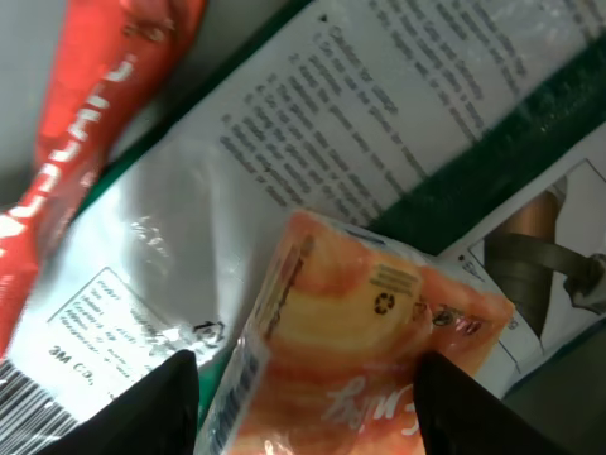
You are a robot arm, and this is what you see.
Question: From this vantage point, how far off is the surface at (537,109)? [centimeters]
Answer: 10.1 centimeters

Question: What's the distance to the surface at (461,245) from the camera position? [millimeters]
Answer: 109 millimeters

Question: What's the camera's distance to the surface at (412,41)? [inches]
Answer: 3.8 inches

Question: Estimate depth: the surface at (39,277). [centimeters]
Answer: 10.2 centimeters

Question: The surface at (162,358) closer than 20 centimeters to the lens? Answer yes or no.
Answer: Yes

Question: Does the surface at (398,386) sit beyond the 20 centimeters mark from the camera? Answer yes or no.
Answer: No

